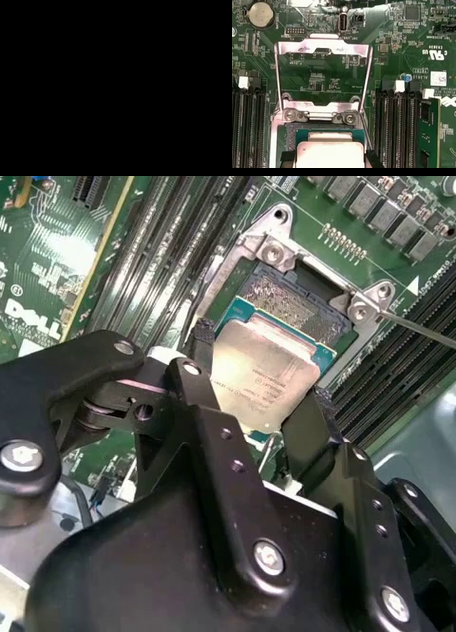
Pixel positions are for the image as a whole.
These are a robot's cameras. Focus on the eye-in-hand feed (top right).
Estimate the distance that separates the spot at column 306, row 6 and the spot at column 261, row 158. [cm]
around 12.6 cm
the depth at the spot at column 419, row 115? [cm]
around 19.1 cm
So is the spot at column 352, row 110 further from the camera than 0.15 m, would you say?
yep
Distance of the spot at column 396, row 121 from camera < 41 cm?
yep
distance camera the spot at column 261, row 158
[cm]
around 18.5 cm
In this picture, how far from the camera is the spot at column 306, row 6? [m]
around 0.187 m
